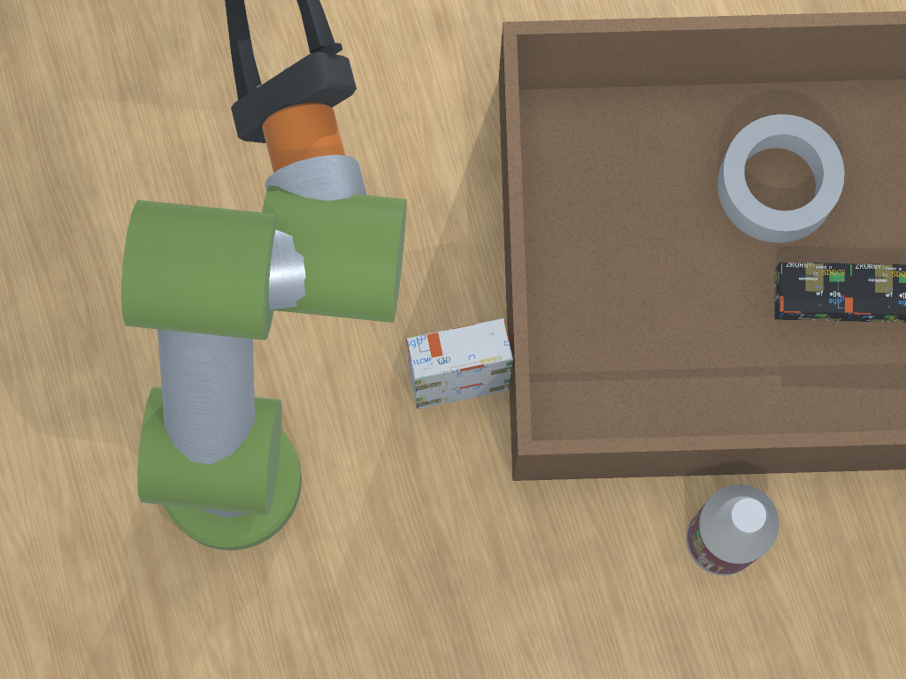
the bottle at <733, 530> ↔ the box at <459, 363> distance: 28 cm.
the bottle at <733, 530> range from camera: 198 cm.
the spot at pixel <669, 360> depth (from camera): 218 cm.
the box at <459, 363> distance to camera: 201 cm.
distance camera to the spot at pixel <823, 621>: 213 cm.
